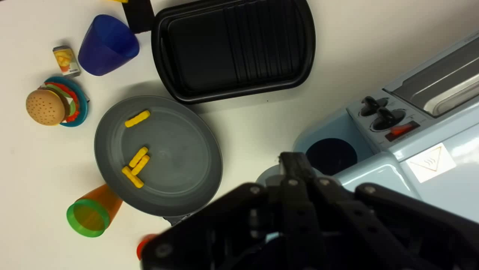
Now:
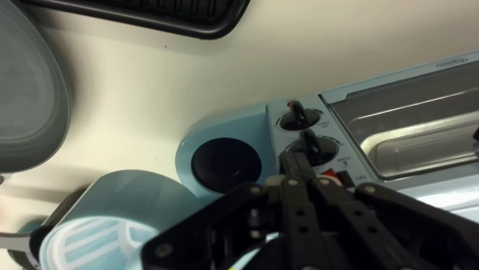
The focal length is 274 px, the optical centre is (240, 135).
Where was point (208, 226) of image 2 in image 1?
on the gripper
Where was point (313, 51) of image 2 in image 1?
[367, 67]
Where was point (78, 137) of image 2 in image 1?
[224, 178]
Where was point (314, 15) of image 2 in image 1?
[358, 45]
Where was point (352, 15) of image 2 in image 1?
[386, 35]
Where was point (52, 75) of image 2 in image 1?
[205, 141]
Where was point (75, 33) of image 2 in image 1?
[215, 111]
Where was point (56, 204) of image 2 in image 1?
hidden
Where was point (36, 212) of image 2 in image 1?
hidden
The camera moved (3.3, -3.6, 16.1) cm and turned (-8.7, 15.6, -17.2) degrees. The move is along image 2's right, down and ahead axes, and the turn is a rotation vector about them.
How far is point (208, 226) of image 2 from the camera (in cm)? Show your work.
In image 1: it moves with the camera, so can't triangulate
Estimated depth ≈ 9.7 cm
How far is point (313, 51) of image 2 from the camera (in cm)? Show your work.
In image 1: (367, 67)
Lens distortion: small
Corrected for the turn = (367, 67) rotated by (8.7, -15.6, 17.2) degrees = (308, 58)
Parallax in y = 58 - 51 = 7 px, too small to triangulate
Estimated depth ≈ 32.5 cm
